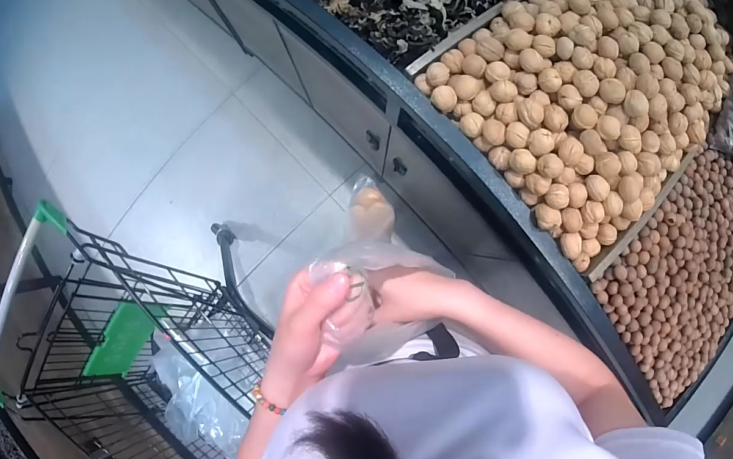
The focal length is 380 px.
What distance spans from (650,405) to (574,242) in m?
0.370

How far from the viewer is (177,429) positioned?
0.782 meters

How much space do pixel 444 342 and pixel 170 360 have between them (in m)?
0.765

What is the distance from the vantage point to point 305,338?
259mm

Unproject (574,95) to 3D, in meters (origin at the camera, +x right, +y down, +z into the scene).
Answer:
(0.277, -0.190, 0.431)

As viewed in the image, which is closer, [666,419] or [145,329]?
[666,419]

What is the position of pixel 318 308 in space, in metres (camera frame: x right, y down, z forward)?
(-0.033, 0.053, 0.249)

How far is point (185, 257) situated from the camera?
1.336 m

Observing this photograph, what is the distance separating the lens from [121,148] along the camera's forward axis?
1273 millimetres

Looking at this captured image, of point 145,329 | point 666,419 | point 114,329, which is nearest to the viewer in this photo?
point 666,419

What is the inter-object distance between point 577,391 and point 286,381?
28.6cm

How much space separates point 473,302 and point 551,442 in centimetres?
21.4

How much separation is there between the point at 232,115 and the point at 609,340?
4.535 feet

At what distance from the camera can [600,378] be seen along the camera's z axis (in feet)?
1.023

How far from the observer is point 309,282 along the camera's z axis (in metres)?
0.267

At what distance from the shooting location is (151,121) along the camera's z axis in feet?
4.237

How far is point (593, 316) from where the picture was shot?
1.627 feet

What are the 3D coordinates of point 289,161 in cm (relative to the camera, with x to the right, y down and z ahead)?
(-28.0, -25.4, 134.4)

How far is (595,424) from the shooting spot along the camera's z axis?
0.310 m

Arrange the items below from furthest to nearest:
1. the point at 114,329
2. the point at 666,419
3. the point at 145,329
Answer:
the point at 145,329 > the point at 114,329 > the point at 666,419

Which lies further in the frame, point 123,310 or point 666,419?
point 123,310

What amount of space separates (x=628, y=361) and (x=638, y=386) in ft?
0.214
